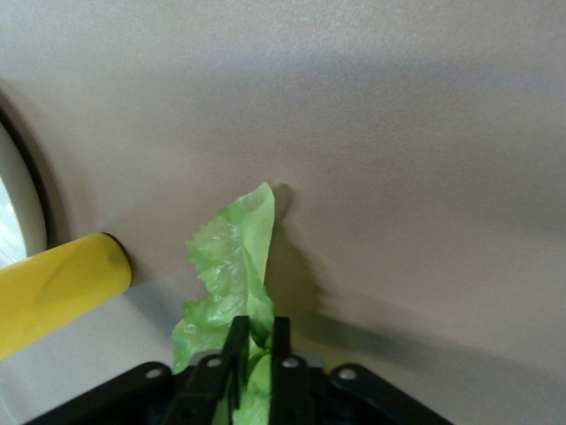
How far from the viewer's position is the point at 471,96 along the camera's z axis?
101mm

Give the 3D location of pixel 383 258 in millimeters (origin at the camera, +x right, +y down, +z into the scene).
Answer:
(38, 18, 134)

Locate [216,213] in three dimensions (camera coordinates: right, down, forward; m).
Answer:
(-0.034, 0.000, 0.167)

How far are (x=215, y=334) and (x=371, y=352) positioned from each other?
0.257 feet

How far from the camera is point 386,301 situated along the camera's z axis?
13.9cm

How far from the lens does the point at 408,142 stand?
0.11 m

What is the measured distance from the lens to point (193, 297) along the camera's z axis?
0.689ft

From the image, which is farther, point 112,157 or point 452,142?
point 112,157

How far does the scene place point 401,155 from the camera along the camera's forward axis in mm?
117

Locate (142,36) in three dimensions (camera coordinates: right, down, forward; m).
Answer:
(-0.068, -0.084, 0.161)

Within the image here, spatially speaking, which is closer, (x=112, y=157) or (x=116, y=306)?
(x=112, y=157)

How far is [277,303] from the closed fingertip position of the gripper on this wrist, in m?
0.02

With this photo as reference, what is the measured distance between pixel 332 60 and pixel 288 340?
10.6 centimetres

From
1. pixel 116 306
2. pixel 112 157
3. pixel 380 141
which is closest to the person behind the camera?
pixel 380 141

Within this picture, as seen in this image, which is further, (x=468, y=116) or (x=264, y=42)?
(x=264, y=42)

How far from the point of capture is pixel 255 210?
15.0 cm

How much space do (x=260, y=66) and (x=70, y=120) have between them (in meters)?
0.15

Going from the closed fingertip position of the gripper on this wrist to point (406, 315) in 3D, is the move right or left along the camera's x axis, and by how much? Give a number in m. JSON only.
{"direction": "right", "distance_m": 0.059}

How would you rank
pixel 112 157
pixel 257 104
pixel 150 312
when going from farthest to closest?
1. pixel 150 312
2. pixel 112 157
3. pixel 257 104

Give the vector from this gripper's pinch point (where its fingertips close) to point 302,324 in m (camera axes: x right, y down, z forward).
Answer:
(0.020, -0.005, 0.004)

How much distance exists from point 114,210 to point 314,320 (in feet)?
0.49

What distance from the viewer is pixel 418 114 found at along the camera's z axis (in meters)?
0.11

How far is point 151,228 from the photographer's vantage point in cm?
21.0

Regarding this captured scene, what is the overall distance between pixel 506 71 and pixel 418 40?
0.03m

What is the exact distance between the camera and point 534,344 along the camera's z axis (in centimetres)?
11.4

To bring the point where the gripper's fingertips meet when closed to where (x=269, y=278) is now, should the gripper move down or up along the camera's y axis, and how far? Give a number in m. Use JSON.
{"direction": "up", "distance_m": 0.028}

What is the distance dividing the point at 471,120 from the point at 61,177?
0.27 meters
